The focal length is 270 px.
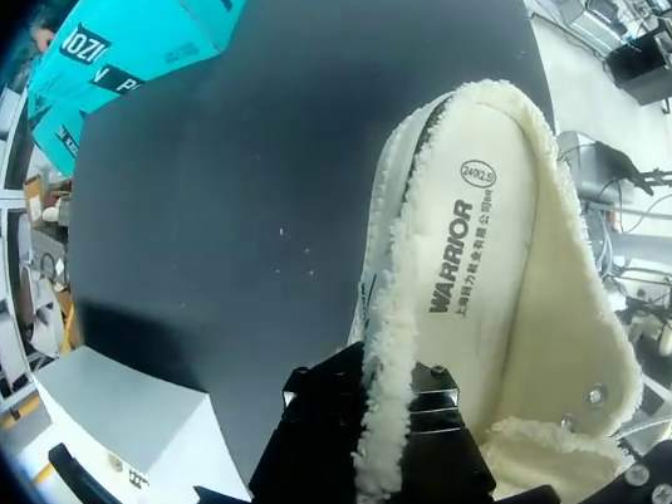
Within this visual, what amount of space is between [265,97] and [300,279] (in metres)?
0.199

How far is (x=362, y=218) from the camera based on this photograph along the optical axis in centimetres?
24.3

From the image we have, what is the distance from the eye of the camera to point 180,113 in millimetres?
246

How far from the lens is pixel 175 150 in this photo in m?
0.244

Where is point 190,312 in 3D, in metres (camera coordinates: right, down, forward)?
(-0.146, 0.061, 0.233)

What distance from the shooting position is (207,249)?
23.8 centimetres

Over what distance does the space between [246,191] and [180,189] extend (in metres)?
0.079

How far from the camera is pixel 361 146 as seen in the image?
0.812 feet

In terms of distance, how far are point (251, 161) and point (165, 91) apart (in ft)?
0.598

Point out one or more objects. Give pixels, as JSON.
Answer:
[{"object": "printed insole", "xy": [475, 254]}, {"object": "teal shoebox", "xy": [146, 16]}, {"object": "shoe", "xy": [548, 317]}]

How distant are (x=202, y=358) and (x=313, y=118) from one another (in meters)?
0.268

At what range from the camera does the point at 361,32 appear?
26.0cm

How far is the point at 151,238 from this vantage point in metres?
0.237

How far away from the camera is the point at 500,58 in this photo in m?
0.266

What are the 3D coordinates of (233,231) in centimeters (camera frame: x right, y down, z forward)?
(-9.8, -1.8, 24.0)
